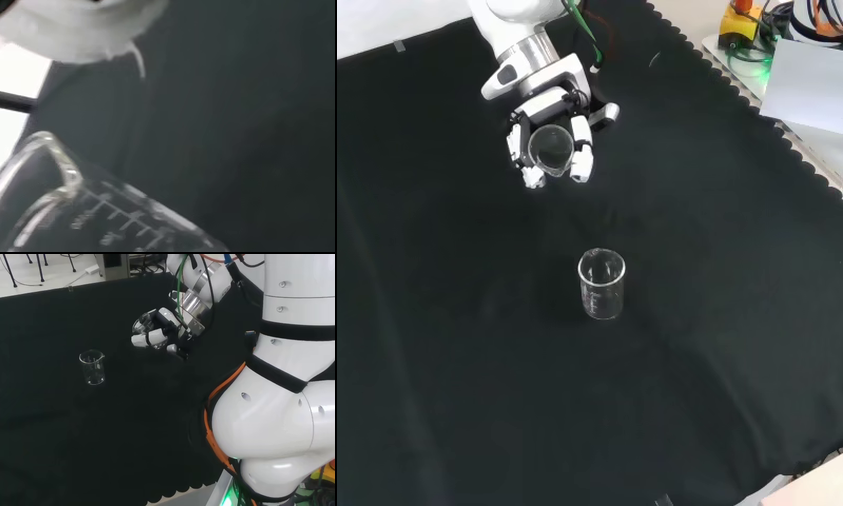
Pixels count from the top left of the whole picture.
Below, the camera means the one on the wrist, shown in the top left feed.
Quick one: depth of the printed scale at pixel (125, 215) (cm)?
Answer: 24.6 centimeters
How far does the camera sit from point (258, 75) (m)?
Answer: 0.347 meters
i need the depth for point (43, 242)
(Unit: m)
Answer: 0.225 meters
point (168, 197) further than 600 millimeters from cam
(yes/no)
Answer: No
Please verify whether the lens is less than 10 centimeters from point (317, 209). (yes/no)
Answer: No
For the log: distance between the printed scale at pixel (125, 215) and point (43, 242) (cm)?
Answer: 3.5 centimeters
